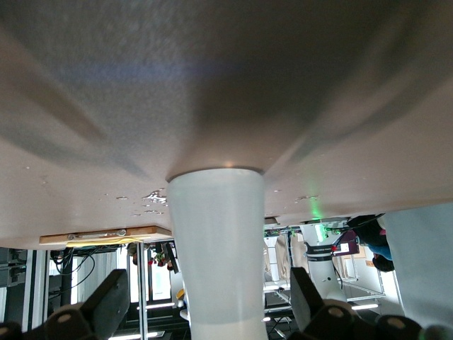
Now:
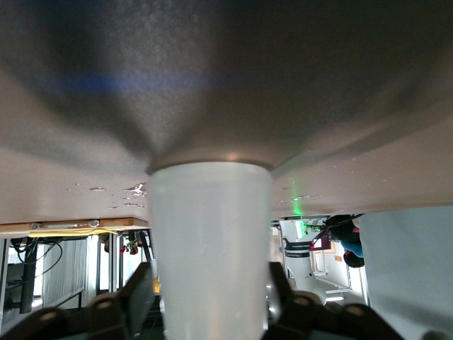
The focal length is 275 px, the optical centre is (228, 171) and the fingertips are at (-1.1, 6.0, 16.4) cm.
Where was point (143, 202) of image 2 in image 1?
[161, 209]
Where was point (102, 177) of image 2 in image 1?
[125, 186]
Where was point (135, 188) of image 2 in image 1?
[152, 195]
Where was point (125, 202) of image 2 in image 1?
[146, 209]
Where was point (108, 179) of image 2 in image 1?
[130, 188]
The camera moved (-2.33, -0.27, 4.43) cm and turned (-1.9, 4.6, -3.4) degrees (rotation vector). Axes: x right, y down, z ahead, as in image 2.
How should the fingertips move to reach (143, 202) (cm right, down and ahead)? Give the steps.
Match in image 1: (161, 209)
Lens distortion: small
Corrected for the turn = (161, 209) rotated by (1.9, -4.6, 3.4) degrees = (135, 196)
Shift in x = 135 - 143 = -8 px, too small to triangulate
Depth: about 28.5 cm
Right of the camera = (x - centre x) * depth / focal length = (143 - 228) * 28.5 / 275 = -8.8 cm
Down from the camera = (y - centre y) * depth / focal length = (202 - 171) * 28.5 / 275 = 3.2 cm
Offset = (right, down, depth) - fingertips = (-8.8, 3.2, 28.5) - (-1.1, 6.0, 16.4) = (-7.7, -2.8, 12.1) cm
Between the fingers? no
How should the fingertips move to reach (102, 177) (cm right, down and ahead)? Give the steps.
Match in image 1: (125, 186)
Lens distortion: small
Corrected for the turn = (125, 186) rotated by (1.9, -4.6, 3.4) degrees = (99, 170)
Shift in y = 170 - 177 = -7 px, too small to triangulate
Depth: about 15.1 cm
Right of the camera = (x - centre x) * depth / focal length = (102 - 228) * 15.1 / 275 = -6.9 cm
Down from the camera = (y - centre y) * depth / focal length = (177 - 171) * 15.1 / 275 = 0.3 cm
Offset = (right, down, depth) - fingertips = (-6.9, 0.3, 15.1) - (-1.1, 6.0, 16.4) = (-5.8, -5.7, -1.3) cm
Between the fingers? no
